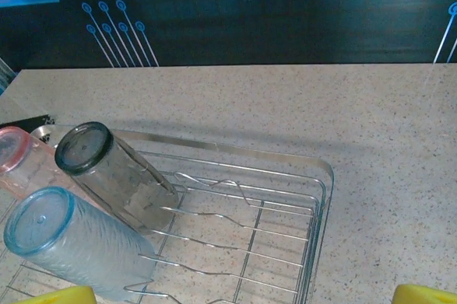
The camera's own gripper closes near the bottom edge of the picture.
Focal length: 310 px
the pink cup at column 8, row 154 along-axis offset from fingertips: 0.231 meters.
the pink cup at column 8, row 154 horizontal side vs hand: Left.
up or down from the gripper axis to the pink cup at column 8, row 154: Down.
